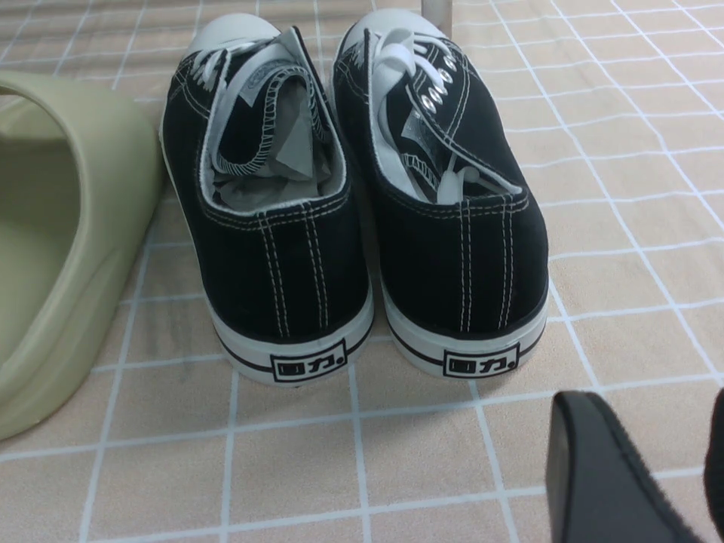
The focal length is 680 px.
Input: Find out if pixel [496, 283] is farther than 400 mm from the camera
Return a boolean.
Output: False
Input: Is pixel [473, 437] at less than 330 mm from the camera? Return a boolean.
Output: True
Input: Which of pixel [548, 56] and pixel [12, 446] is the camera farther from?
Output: Comparing how far pixel [548, 56] and pixel [12, 446] are from the camera, the farther is pixel [548, 56].
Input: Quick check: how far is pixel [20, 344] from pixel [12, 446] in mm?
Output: Measured in 3D, the distance from pixel [20, 344] to pixel [12, 446] is 40 mm.
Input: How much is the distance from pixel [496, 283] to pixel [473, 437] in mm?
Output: From pixel [496, 283] to pixel [473, 437] it is 59 mm.
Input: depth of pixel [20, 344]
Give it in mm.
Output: Judging by eye, pixel [20, 344] is 278 mm from the camera.
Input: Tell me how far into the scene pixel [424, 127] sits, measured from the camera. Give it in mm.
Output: From the viewpoint of this photo, pixel [424, 127] is 299 mm away.
